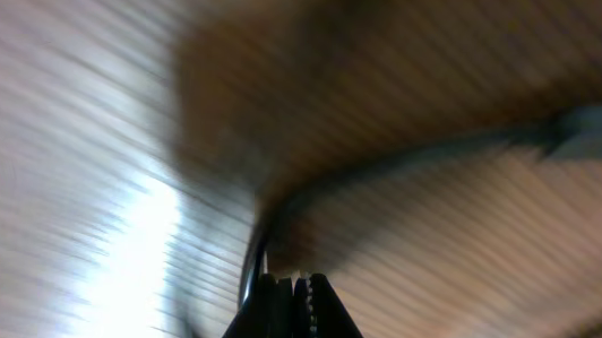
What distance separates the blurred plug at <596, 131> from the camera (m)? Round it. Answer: 0.09m.
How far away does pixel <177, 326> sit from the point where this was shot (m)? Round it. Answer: 0.11m.
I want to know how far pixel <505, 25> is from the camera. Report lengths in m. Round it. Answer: 0.07m.
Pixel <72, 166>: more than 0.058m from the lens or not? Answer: Yes.
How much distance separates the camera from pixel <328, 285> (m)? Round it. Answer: 0.08m.
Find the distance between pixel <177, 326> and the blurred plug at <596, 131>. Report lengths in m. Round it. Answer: 0.12m.
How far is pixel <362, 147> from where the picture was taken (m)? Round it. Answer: 0.08m.
